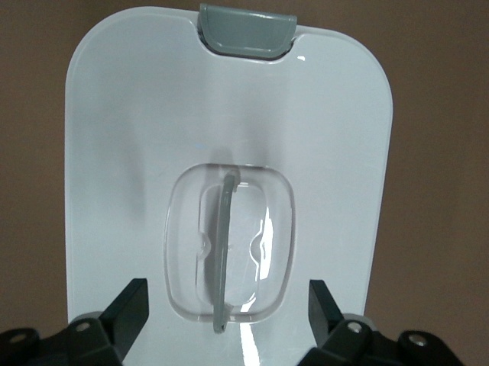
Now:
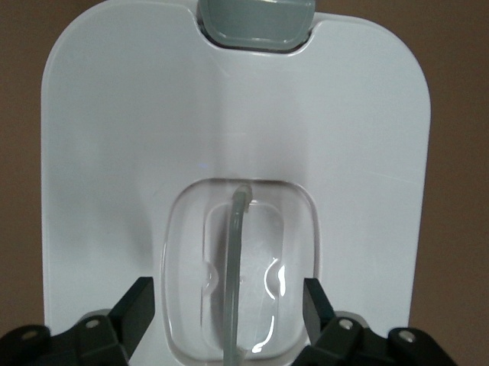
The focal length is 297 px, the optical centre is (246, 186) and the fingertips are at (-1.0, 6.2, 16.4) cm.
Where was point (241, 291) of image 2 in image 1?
[229, 257]
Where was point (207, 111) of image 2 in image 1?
[205, 107]
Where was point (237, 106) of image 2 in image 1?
[229, 104]
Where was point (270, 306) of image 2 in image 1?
[253, 271]
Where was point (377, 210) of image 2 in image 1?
[344, 194]
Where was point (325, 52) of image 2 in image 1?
[305, 61]
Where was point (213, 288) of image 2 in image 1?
[206, 254]
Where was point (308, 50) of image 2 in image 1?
[290, 58]
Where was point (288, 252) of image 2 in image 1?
[269, 226]
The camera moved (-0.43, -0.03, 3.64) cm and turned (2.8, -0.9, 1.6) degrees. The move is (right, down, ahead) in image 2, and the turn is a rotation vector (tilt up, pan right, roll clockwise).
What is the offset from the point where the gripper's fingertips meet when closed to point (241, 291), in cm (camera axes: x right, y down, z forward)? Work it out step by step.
Same point in image 1: (229, 257)
Lens distortion: small
With the camera's turn undone = (229, 257) rotated by (-2.8, 0.9, -1.6) degrees = (236, 273)
Disparity in y = 273 - 291 = -18 px
Pixels from centre = 273 - 186 = 87 px
Depth = (focal length * move down - pixels from centre * move ahead) / disparity = (297 * (-0.03) - 87 * 3.64) / (-18) = (-8.91 - 316.68) / (-18) = -325.59 / (-18) = 18.1 cm
Right of the camera = (x - centre x) * depth / focal length = (241 - 246) * 18.1 / 297 = -0.3 cm
Down from the camera = (y - centre y) * depth / focal length = (291 - 186) * 18.1 / 297 = 6.4 cm
From the fingertips = (right, down, depth) - fingertips = (-0.3, 6.4, 18.1) - (-1.0, 6.2, 16.4) = (0.7, 0.2, 1.7) cm
Between the fingers? no
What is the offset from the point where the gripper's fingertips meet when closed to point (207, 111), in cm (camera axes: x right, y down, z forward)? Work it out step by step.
Same point in image 1: (205, 107)
Lens distortion: small
With the camera's turn undone = (205, 107) rotated by (-2.8, 0.9, -1.6) degrees = (208, 124)
Disparity in y = 124 - 111 = 13 px
Pixels from centre = 124 - 186 = -62 px
Depth = (focal length * move down - pixels from centre * move ahead) / disparity = (297 * (-0.03) - (-62) * 3.64) / 13 = (-8.91 - (-225.68)) / 13 = 216.77 / 13 = 16.7 cm
Right of the camera = (x - centre x) * depth / focal length = (207 - 246) * 16.7 / 297 = -2.2 cm
Down from the camera = (y - centre y) * depth / focal length = (111 - 186) * 16.7 / 297 = -4.2 cm
From the fingertips = (right, down, depth) - fingertips = (-2.2, -4.2, 16.7) - (-1.0, 6.2, 16.4) = (-1.2, -10.4, 0.3) cm
Between the fingers? no
